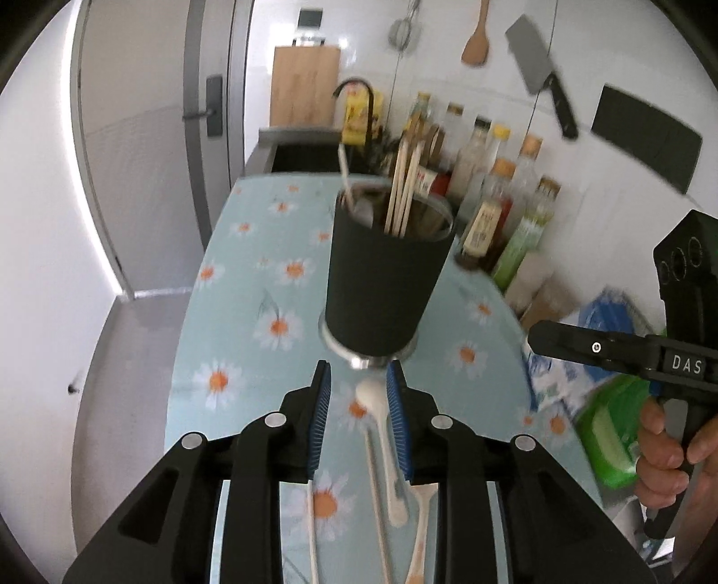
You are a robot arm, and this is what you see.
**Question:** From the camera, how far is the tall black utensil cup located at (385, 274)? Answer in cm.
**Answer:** 21.6

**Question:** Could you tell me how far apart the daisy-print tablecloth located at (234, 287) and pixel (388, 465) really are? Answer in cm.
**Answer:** 29.4

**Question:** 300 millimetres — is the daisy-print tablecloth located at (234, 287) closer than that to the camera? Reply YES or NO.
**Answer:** NO

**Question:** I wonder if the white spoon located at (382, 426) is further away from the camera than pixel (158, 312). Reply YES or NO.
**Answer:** NO

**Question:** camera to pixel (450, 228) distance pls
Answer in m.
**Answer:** 0.217

